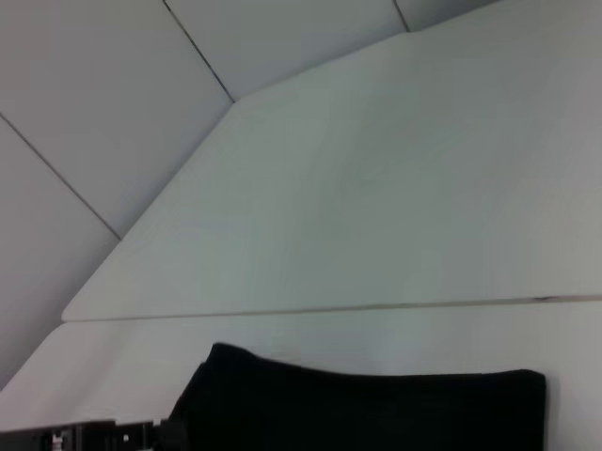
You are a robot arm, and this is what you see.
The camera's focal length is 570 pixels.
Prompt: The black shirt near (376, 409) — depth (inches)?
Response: 15.7 inches

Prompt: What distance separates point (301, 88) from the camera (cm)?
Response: 102.5 centimeters

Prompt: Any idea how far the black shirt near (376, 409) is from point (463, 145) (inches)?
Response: 12.4 inches

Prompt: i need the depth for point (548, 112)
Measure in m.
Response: 0.560 meters

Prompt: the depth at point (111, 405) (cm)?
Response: 59.8 centimeters

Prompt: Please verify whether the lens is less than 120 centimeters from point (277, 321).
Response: yes

